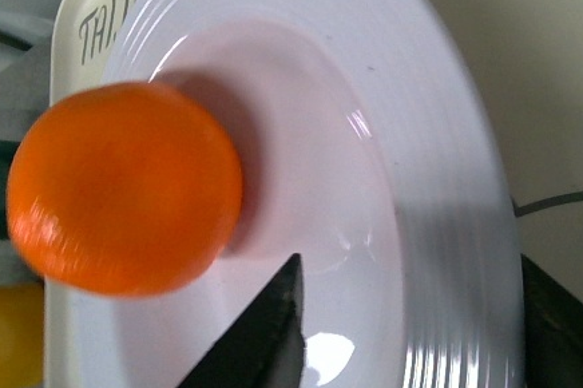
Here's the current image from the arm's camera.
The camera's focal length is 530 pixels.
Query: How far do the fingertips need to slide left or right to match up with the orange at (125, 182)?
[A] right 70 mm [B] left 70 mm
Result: B
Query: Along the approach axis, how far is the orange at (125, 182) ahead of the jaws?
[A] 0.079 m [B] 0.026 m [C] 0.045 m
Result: C
